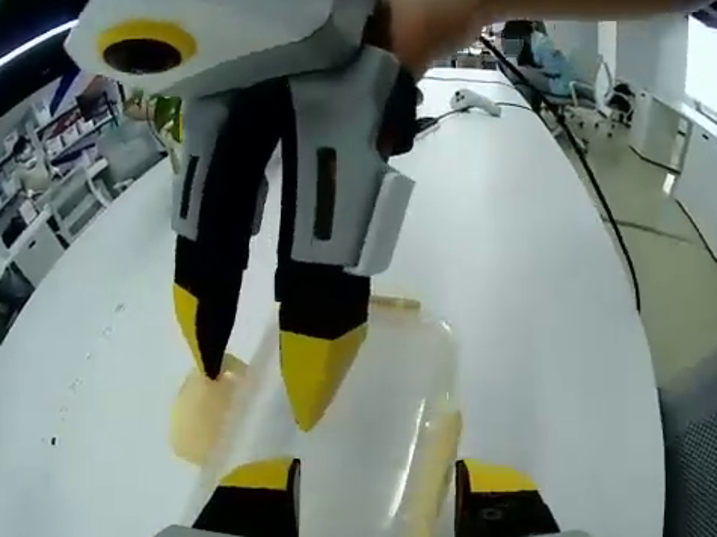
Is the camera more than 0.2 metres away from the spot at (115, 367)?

Yes.

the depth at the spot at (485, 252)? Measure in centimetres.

29.9 centimetres.

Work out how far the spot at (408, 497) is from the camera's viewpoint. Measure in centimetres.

15.3 centimetres.

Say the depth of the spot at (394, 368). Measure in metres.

0.223 metres.

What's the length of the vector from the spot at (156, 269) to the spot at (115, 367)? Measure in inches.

6.4 inches.

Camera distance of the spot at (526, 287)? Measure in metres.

0.259 metres.

